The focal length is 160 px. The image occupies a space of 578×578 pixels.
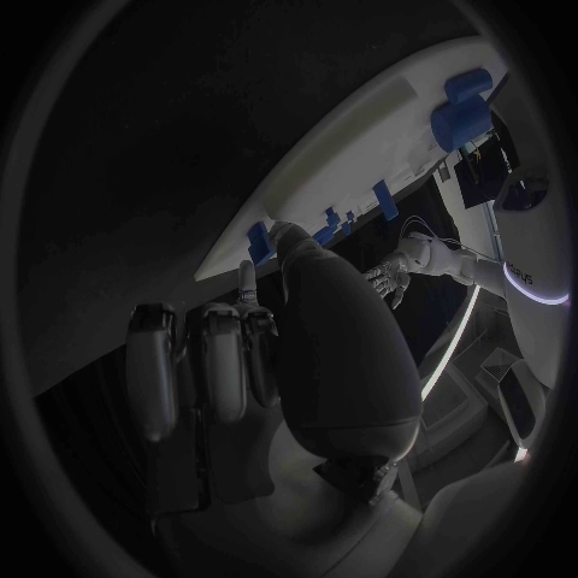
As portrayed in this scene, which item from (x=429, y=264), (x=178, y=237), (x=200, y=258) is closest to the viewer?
(x=178, y=237)

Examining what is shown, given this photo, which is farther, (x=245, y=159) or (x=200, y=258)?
(x=200, y=258)

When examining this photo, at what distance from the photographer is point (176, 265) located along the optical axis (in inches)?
4.83

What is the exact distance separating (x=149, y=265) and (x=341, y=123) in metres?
0.15

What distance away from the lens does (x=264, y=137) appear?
6.7 centimetres

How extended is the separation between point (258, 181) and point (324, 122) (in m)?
0.05

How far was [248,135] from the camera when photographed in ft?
0.20

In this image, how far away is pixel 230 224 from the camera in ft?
0.39

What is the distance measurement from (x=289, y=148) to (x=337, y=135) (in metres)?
0.03

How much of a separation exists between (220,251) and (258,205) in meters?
0.05

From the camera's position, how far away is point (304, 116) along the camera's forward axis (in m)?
0.06

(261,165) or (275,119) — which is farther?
(261,165)

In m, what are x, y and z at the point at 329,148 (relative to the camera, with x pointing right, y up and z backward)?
(0.024, 0.060, -0.073)

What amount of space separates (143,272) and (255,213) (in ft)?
0.31

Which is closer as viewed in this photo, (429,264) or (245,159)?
(245,159)

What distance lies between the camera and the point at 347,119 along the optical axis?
0.210 feet

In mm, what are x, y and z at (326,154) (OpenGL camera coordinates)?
(22, 58, -75)

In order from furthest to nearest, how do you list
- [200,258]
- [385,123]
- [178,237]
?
[200,258] > [178,237] > [385,123]

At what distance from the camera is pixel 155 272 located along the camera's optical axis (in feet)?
0.36

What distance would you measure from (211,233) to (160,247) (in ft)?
0.13

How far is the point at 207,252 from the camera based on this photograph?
0.14m

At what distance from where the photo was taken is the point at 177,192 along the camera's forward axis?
0.213 feet

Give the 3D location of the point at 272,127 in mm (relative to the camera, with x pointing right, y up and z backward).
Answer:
(-6, 62, -63)
